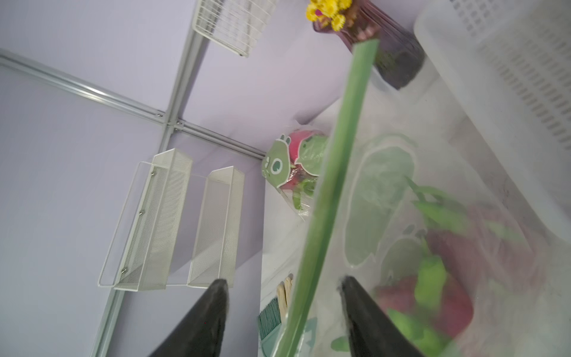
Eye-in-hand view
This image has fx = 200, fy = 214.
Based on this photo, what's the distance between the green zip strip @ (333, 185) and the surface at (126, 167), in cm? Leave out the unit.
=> 70.8
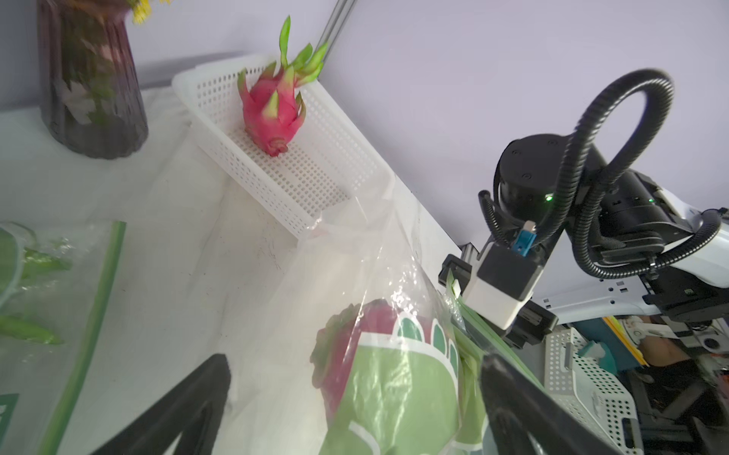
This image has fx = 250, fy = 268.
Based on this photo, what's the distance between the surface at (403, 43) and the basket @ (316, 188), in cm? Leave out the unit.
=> 43.8
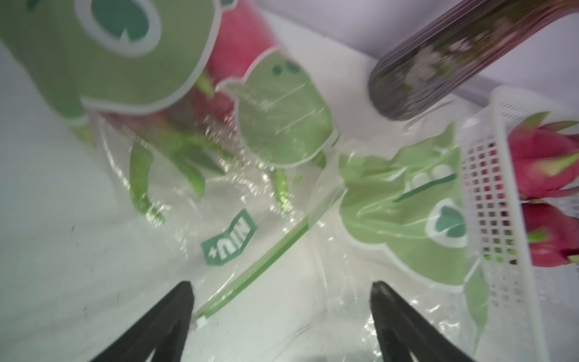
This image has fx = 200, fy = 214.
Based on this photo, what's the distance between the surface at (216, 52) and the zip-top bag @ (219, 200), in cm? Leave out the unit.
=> 13.7
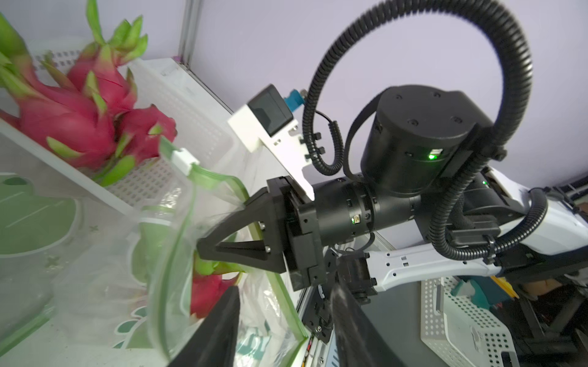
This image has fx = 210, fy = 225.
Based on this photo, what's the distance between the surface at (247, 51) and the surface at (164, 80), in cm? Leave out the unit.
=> 28.0
